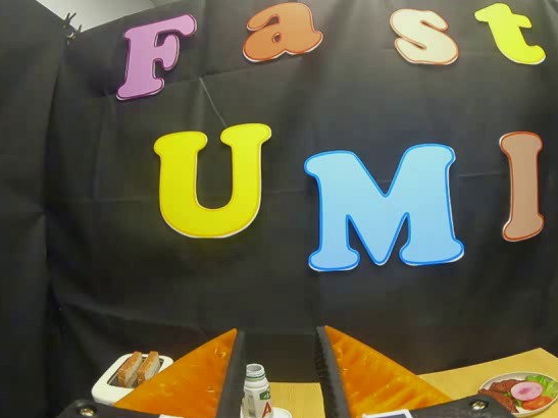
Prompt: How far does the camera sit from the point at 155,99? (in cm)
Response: Around 90.0 cm.

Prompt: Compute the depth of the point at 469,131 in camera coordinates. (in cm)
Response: Around 74.9 cm.

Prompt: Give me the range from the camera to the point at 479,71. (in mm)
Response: Around 754 mm.

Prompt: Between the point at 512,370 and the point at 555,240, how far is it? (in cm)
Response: Around 42.6 cm.

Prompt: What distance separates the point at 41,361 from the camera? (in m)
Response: Around 0.725 m.

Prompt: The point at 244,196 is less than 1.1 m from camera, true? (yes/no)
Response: Yes.

